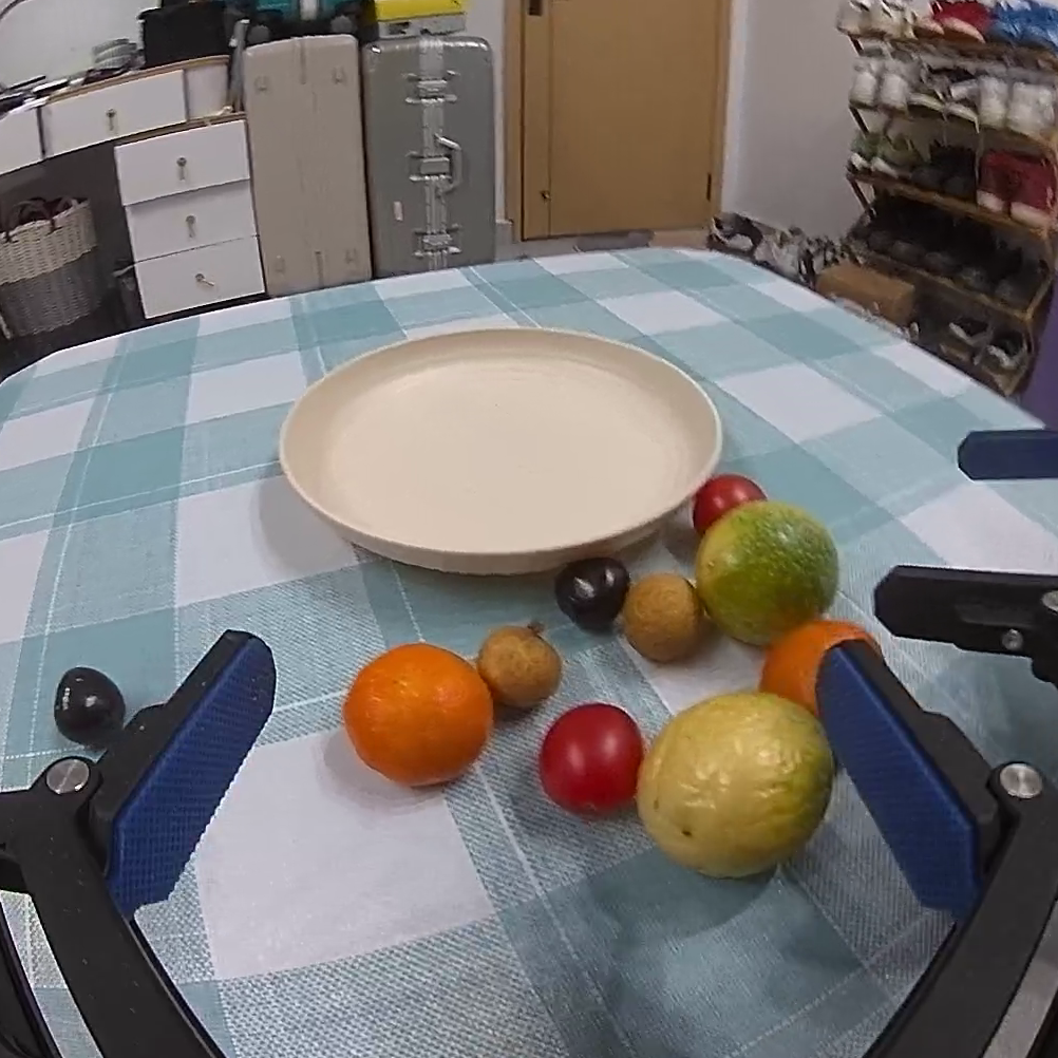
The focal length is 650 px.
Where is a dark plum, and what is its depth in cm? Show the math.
Pixel: (590, 593)
Edges: (575, 624), (604, 557)
Size in pixels = √((604 - 575)² + (624 - 557)²) = 73 px
Physical size ≈ 2.9 cm
Depth = focal length · physical size / size in pixels = 650 · 2.9 / 73 = 25.8 cm
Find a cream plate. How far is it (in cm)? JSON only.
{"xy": [498, 433], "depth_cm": 37.0}
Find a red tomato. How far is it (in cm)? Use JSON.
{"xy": [590, 757], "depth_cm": 17.6}
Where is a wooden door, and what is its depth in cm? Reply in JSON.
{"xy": [625, 21], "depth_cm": 228.9}
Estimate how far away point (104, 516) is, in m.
0.30
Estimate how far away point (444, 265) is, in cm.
202.5
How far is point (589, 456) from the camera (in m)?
0.35
